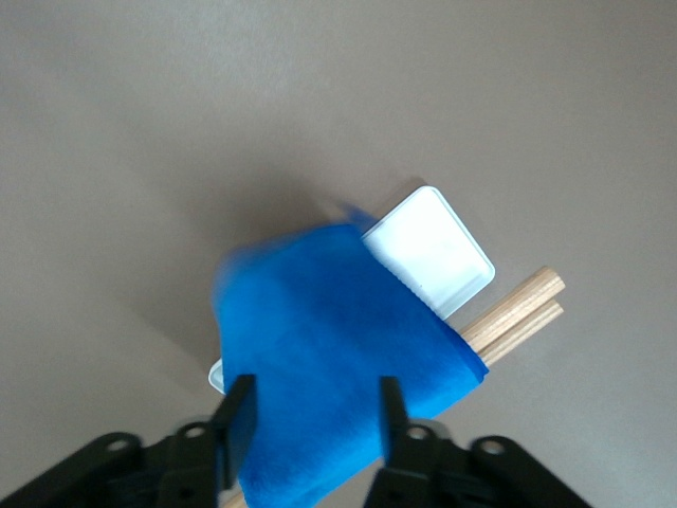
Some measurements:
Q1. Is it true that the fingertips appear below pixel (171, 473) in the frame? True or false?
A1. False

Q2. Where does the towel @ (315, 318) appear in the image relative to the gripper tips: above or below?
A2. Above

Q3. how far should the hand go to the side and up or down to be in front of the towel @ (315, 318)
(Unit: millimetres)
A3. Left: 3mm / up: 28mm

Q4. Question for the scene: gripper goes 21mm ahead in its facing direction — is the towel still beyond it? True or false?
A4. True

